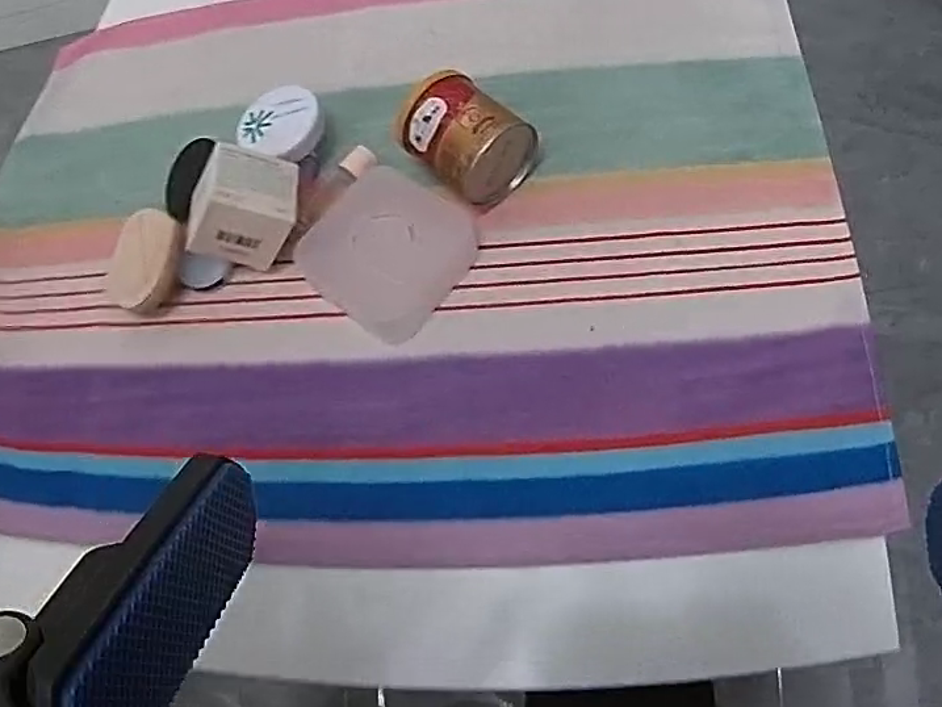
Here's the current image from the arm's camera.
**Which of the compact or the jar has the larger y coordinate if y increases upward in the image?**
the jar

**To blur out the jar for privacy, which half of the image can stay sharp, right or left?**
right

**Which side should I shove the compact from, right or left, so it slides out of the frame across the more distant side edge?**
left

